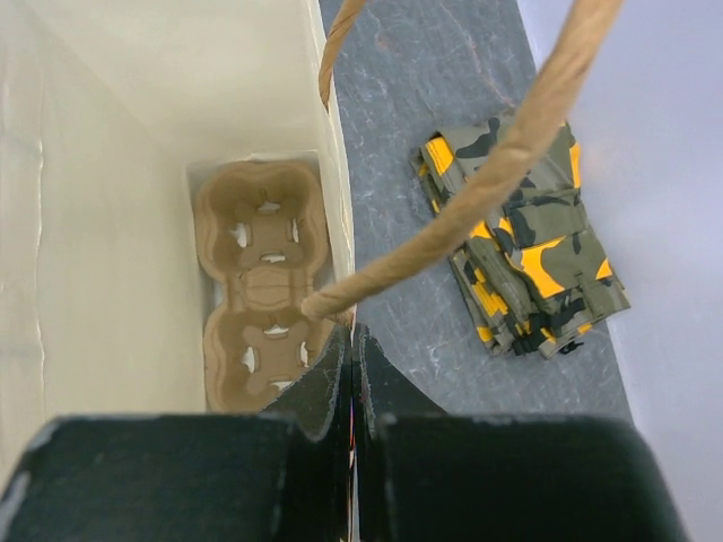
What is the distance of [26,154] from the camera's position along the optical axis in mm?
200

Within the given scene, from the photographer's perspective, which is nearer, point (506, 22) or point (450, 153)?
point (450, 153)

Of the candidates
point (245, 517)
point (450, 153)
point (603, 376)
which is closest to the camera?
point (245, 517)

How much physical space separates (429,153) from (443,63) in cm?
16.2

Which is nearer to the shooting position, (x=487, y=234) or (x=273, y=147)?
(x=273, y=147)

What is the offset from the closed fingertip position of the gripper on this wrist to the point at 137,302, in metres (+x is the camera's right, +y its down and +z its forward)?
(-0.135, -0.002, 0.121)

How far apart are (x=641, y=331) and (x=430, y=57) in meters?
0.457

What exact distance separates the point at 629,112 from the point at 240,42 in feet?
1.710

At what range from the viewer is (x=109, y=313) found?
241 mm

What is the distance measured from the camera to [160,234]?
31.3cm

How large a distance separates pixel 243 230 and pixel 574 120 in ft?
1.662

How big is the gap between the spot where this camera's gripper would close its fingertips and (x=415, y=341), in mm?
334

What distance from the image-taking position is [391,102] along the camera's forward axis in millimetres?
515

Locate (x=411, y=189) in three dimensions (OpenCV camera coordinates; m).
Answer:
(0.060, -0.095, 0.506)

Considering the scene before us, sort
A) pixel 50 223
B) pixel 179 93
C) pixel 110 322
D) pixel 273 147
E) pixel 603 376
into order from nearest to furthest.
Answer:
pixel 50 223 < pixel 110 322 < pixel 179 93 < pixel 273 147 < pixel 603 376

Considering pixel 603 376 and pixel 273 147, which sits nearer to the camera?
pixel 273 147

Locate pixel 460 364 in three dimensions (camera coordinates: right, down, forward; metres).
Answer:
(0.113, 0.103, 0.493)

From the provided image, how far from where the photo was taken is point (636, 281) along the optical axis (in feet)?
1.914

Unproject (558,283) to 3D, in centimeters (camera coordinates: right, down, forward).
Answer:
(23.5, 1.4, 52.0)

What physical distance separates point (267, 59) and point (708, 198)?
515 mm

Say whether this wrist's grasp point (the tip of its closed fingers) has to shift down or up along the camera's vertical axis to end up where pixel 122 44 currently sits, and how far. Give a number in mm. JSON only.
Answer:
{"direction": "up", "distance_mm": 141}

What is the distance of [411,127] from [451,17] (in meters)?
0.190

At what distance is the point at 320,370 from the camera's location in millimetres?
100

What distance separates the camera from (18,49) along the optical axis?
0.654 ft

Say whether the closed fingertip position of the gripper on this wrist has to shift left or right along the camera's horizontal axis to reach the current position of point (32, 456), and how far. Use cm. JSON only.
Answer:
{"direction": "left", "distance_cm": 2.2}

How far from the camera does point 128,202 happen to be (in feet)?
0.904

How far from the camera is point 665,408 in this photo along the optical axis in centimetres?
57.7
